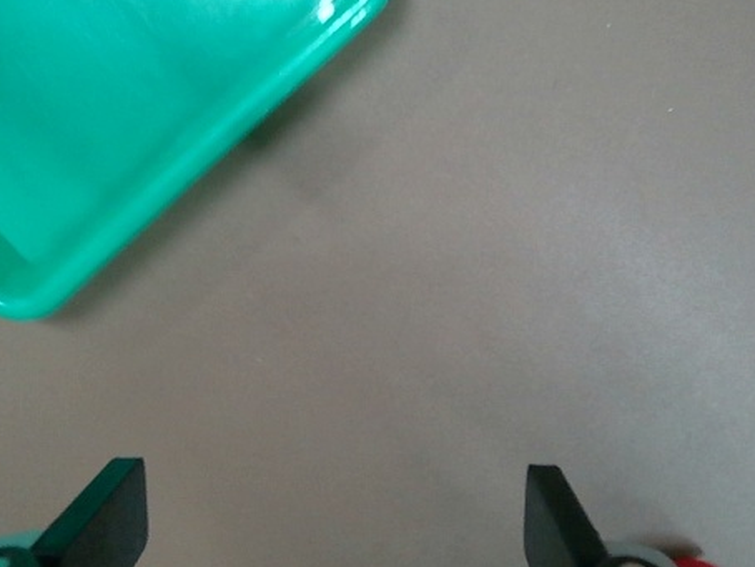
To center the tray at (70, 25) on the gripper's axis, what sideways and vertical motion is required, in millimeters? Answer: 131 millimeters left and 157 millimeters up.
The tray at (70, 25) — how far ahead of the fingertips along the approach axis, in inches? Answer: Around 5.6 inches.
